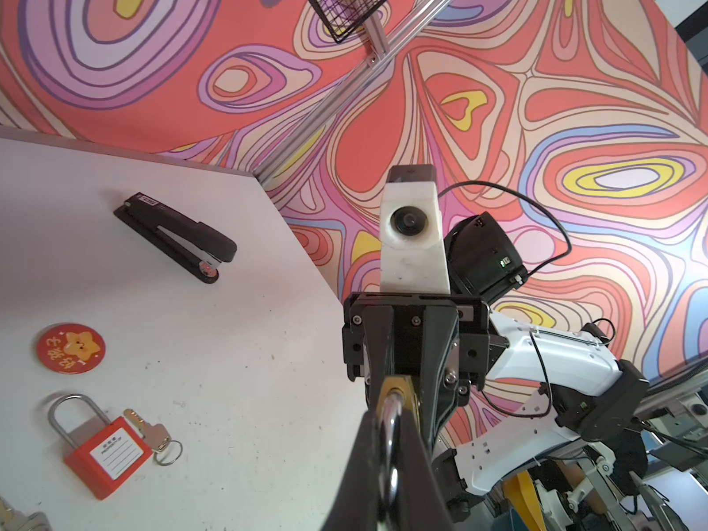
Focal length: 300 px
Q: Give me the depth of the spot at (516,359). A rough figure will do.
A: 0.31m
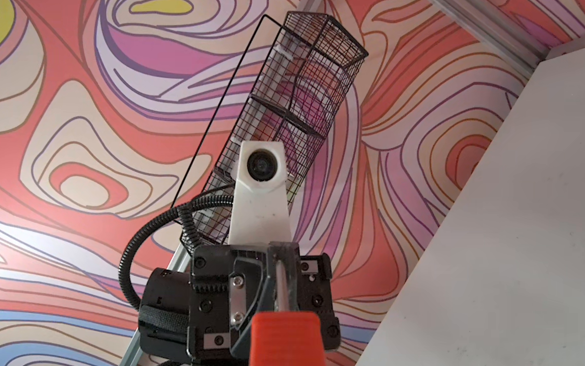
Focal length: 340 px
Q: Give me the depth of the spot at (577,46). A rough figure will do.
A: 0.54m
